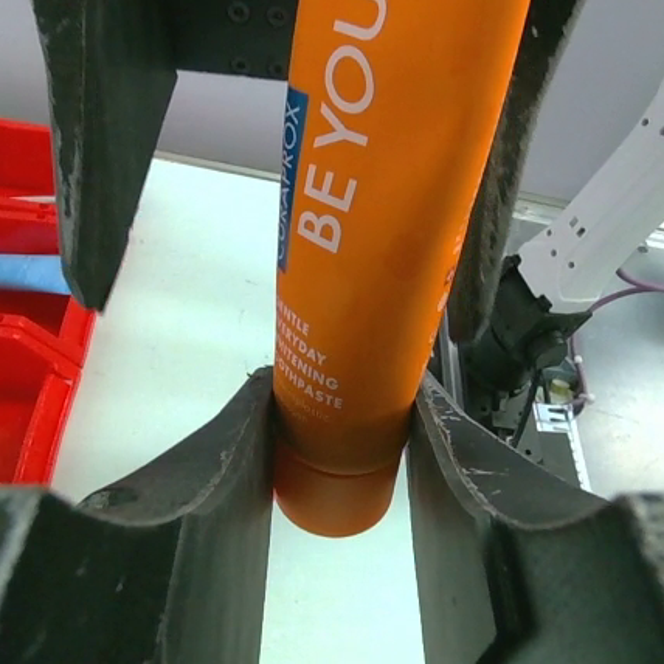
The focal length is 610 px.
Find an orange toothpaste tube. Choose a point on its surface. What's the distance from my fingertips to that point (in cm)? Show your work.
Where the fingertips would meet: at (342, 368), depth ≈ 14.9 cm
Orange toothpaste tube: at (411, 13), depth ≈ 7.4 cm
Forward = object depth - fingertip depth = 7.4 - 14.9 = -7.5 cm
Right of the fingertips ≈ 1.0 cm
Down from the fingertips ≈ -5.3 cm
Straight-line distance = sqrt(forward^2 + right^2 + down^2) = sqrt((-7.5)^2 + 1.0^2 + (-5.3)^2) = 9.2 cm
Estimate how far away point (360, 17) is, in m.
0.08
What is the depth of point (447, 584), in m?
0.08
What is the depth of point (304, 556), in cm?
47.0
